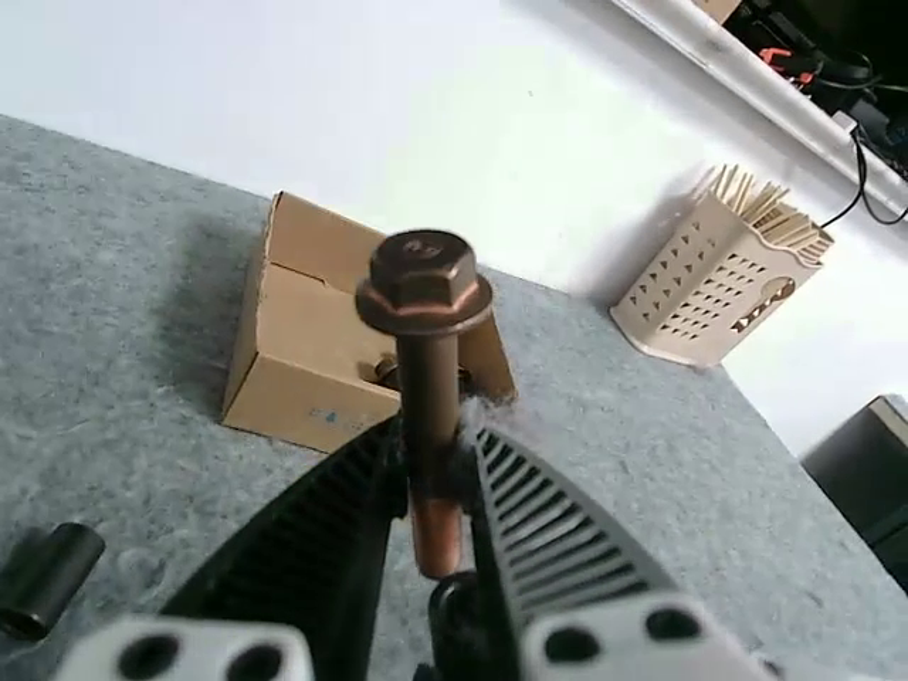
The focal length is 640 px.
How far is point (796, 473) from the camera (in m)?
0.63
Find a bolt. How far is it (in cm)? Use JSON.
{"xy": [427, 385], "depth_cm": 10.3}
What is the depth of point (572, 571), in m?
0.09
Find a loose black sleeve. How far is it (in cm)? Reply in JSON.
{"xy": [43, 582], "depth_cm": 19.9}
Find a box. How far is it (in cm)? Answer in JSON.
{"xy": [285, 405], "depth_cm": 29.9}
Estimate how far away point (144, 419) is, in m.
0.28
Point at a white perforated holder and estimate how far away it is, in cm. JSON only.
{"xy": [717, 277], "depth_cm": 59.4}
